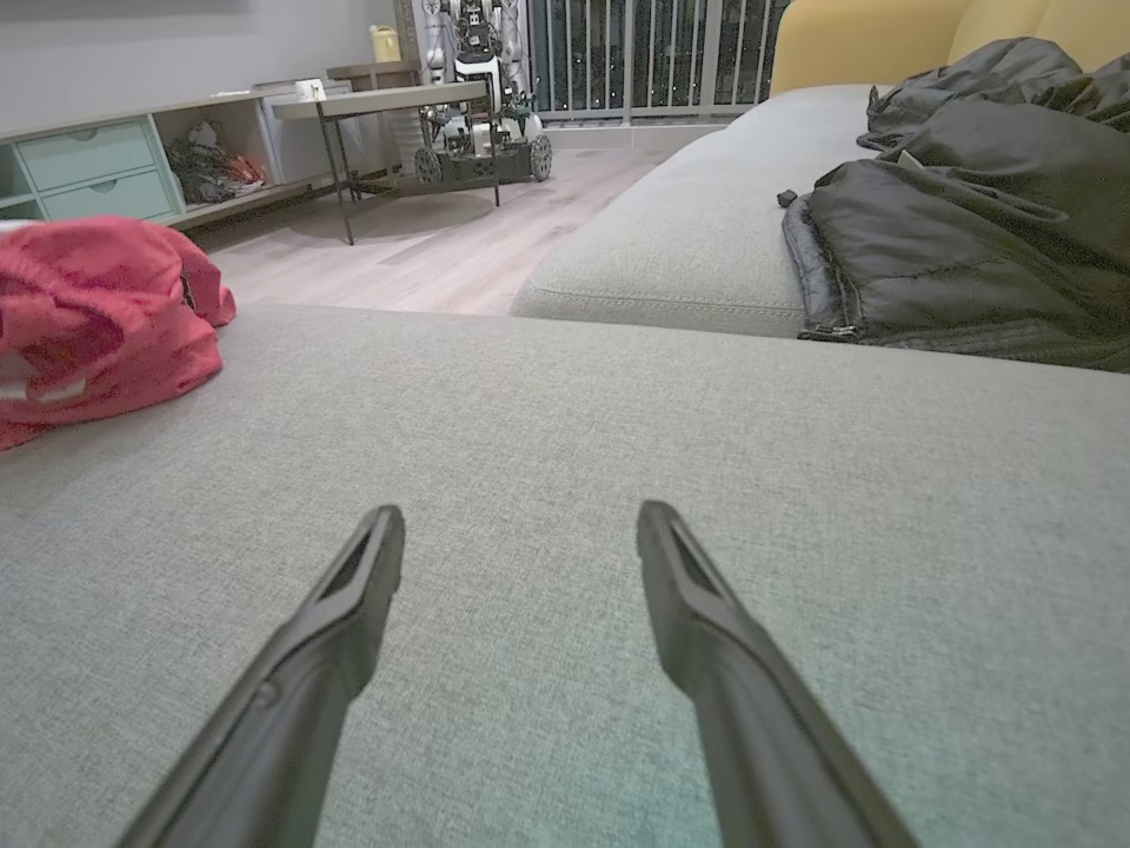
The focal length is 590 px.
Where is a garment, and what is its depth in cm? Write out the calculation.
Location: (57, 331)
Endpoints: (8, 233), (64, 421)
Size in pixels = sqrt((64 - 8)^2 + (421 - 233)^2) = 196 px
Real size: about 10.1 cm
Depth = focal length * real size / size in pixels = 590 * 10.1 / 196 = 30.4 cm
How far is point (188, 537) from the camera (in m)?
0.227
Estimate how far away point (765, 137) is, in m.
1.033
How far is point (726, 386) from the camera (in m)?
0.284
